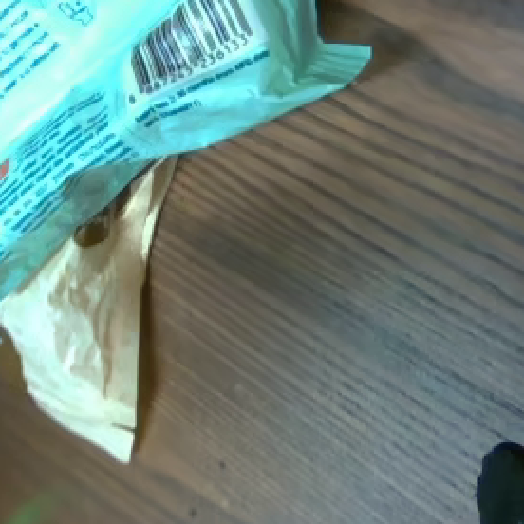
Question: Check whether the white barcode label at (211, 31) measures more than 2.7 cm from side to side. Yes or no?
Answer: no

Question: what depth is the mint-green packet at (130, 46) at
Answer: about 13 cm

